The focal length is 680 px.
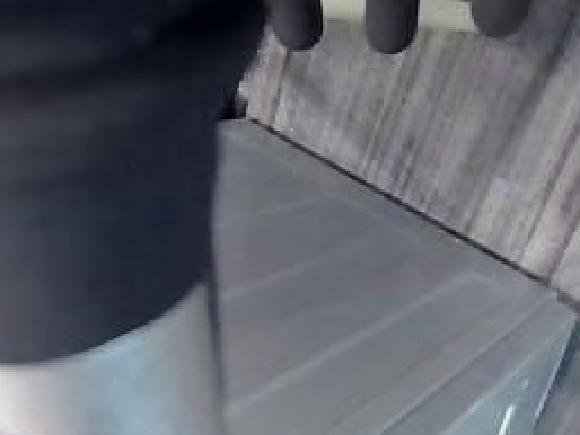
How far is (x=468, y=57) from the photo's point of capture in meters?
0.695

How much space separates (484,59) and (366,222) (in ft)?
0.692

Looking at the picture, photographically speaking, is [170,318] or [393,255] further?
[393,255]

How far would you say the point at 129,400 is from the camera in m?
0.067

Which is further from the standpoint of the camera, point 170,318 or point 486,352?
point 486,352

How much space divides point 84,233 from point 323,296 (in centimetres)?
51.5

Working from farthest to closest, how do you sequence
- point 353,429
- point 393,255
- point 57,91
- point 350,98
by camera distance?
1. point 350,98
2. point 393,255
3. point 353,429
4. point 57,91

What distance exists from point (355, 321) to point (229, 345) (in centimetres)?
10.8

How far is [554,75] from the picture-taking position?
0.641 meters

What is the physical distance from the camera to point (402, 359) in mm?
512

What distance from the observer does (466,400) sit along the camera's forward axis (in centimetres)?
49.1

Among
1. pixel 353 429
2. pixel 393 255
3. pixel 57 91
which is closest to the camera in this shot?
pixel 57 91

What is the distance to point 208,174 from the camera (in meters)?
0.067

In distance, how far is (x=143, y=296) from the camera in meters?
0.064

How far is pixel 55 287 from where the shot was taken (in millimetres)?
59

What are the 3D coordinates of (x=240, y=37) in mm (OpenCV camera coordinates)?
(-4, -16, 59)

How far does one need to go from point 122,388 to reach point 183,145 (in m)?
0.023

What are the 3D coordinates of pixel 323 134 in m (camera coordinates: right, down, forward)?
(0.042, -0.106, 0.855)

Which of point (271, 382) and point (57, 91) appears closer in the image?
point (57, 91)

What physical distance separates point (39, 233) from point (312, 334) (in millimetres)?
466

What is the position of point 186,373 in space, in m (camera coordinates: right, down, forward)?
(-0.010, 0.015, 0.071)

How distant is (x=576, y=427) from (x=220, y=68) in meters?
0.792

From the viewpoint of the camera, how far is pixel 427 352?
532 mm
